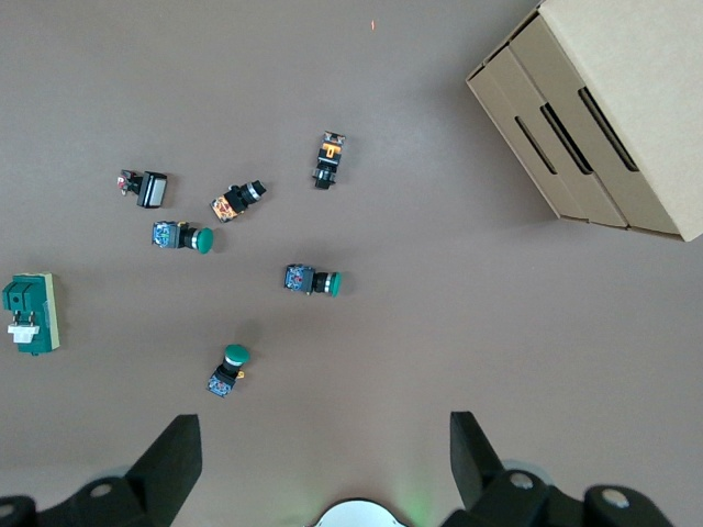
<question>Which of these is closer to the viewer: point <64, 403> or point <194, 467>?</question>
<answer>I'd say point <194, 467>.</answer>
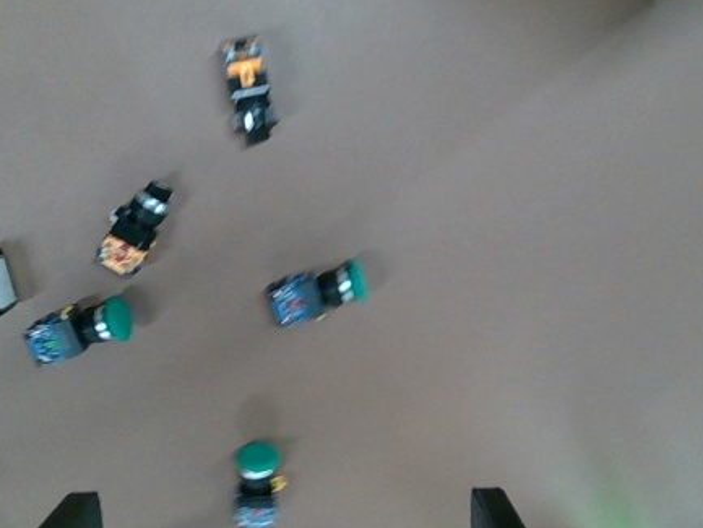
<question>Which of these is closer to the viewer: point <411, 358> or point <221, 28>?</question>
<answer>I'd say point <221, 28>.</answer>
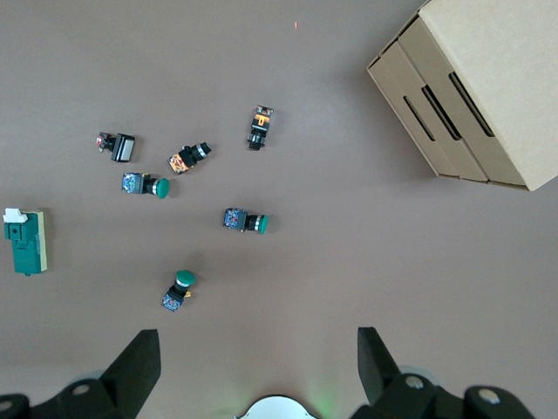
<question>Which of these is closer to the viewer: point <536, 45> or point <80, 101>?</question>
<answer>I'd say point <536, 45>.</answer>
